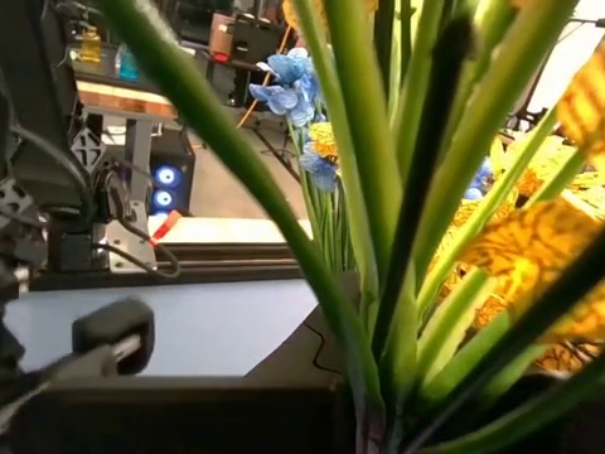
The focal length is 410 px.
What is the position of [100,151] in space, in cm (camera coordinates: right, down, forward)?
(-19.9, -7.4, 42.1)

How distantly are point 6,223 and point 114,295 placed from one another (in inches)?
8.08

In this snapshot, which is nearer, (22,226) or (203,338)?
(22,226)

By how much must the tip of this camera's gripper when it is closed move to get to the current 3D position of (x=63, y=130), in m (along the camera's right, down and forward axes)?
(-0.226, -0.101, 0.262)

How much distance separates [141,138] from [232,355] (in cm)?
122.5

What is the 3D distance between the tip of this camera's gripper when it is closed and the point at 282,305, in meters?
0.433

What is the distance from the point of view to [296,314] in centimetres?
51.9

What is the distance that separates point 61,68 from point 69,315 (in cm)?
24.3

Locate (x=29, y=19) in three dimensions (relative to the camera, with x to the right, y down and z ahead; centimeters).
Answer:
(-19.1, -14.6, 30.2)

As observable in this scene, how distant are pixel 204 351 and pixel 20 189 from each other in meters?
0.221

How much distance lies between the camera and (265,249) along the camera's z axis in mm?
626

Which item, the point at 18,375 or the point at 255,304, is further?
the point at 255,304

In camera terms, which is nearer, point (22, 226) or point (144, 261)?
point (22, 226)

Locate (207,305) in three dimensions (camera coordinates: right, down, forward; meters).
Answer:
(-0.112, 0.094, 0.501)

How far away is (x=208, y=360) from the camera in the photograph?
425mm

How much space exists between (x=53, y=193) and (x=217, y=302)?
0.209m

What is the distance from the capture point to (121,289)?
1.621ft

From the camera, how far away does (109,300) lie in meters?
0.472

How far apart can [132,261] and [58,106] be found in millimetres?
208

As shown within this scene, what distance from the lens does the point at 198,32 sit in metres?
3.367

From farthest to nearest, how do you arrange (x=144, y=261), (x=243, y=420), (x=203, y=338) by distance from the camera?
(x=144, y=261), (x=203, y=338), (x=243, y=420)

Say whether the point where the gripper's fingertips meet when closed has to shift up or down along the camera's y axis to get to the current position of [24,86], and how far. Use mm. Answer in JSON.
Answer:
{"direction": "up", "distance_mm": 127}

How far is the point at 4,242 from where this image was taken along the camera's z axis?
0.286 m

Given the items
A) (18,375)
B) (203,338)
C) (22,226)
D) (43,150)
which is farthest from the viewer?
(203,338)

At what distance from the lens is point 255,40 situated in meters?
3.405

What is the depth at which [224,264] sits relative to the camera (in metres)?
0.568

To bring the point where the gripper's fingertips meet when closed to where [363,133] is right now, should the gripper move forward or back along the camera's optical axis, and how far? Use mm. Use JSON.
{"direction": "back", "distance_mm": 50}
